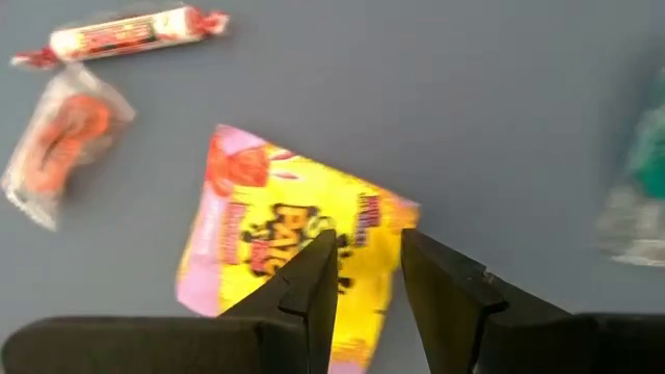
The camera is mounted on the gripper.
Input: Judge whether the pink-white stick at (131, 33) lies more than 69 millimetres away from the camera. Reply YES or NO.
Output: YES
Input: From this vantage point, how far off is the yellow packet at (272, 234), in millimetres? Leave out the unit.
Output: 121
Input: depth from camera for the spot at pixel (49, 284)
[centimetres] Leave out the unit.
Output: 14.6
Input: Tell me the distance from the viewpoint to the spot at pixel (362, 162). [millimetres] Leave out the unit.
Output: 121
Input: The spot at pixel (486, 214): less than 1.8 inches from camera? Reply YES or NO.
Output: NO
